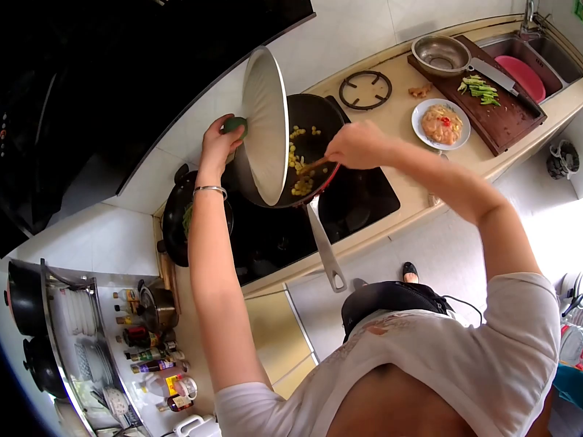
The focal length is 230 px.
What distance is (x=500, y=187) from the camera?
2.783ft

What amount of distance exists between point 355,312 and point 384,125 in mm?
507

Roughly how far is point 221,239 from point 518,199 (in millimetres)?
1537

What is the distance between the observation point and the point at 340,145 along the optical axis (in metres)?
0.321

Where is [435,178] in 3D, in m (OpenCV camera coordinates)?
(0.189, -0.053, 0.249)

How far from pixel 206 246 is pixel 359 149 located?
25.6 centimetres

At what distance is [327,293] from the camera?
1.229m

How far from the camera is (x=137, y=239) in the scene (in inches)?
36.33

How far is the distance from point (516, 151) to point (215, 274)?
0.761 m

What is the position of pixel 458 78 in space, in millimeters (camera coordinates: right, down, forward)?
(486, -422, 432)

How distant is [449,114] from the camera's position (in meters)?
0.458

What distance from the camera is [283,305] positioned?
4.080 feet

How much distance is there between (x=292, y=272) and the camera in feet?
2.146

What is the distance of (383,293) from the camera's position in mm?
445

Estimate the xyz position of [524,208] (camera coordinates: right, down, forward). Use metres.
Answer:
(1.452, -0.046, 0.830)

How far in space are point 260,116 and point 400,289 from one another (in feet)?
1.442

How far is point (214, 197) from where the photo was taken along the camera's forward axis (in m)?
0.339

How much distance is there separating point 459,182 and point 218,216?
0.350 m
